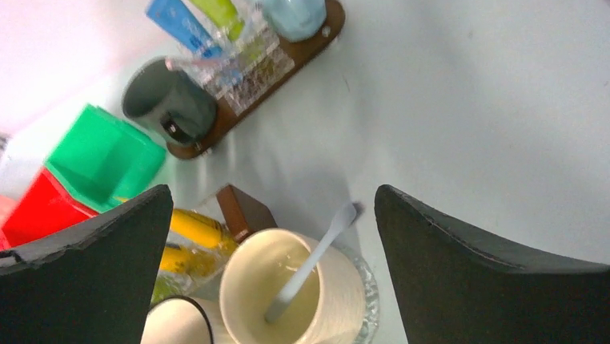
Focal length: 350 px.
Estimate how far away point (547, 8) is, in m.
0.33
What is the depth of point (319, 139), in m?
0.40
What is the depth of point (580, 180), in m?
0.26
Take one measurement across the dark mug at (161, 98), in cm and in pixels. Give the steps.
Physical size: about 11.9 cm
Endpoints: (131, 79), (208, 129)
Apparent size = sqrt((208 - 131)^2 + (129 - 79)^2) = 92 px
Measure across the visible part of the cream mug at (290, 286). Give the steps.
Physical size: about 11.8 cm
Endpoints: (221, 286), (363, 286)
Apparent size = 363 - 221 = 142 px
